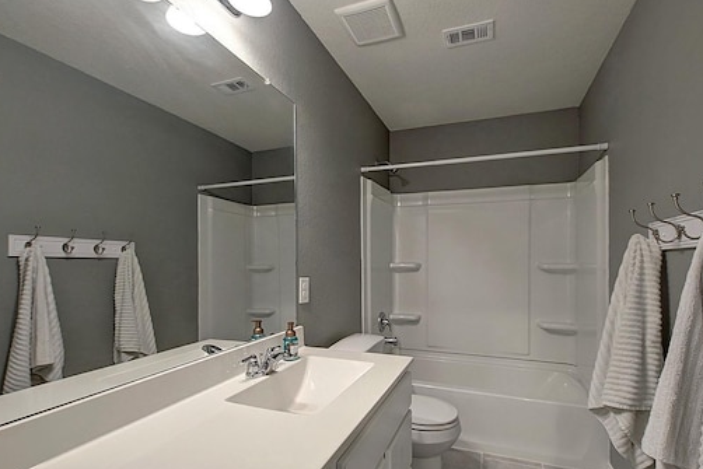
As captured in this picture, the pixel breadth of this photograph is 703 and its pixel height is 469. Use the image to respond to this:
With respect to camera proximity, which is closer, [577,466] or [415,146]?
[577,466]

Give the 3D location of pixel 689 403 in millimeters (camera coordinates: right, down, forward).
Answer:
(897, 449, 860)

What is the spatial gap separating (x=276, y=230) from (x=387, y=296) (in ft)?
5.41

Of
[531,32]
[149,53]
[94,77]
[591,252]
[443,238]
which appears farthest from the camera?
[443,238]

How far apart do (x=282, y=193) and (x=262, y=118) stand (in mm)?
315

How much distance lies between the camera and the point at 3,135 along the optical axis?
677 millimetres

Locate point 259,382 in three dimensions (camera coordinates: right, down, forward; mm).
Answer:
(-303, 497, 1132)

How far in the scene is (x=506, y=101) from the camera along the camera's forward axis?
2550 millimetres

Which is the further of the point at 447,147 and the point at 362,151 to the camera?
the point at 447,147

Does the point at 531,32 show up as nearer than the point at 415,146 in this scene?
Yes

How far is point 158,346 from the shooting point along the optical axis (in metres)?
1.00

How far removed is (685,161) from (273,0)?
171 centimetres

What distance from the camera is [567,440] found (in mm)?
1962

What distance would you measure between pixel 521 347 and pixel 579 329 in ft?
1.47

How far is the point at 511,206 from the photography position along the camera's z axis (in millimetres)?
2763

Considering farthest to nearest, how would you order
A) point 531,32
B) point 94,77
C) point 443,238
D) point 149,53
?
1. point 443,238
2. point 531,32
3. point 149,53
4. point 94,77

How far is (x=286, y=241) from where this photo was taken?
5.03 feet

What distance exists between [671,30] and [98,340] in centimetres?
209

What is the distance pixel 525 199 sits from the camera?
273 centimetres

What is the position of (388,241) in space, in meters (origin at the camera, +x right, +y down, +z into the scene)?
(0.33, 0.07, 2.96)

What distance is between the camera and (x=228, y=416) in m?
0.87

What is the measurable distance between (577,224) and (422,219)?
3.87 ft

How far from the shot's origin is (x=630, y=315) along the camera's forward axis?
122cm
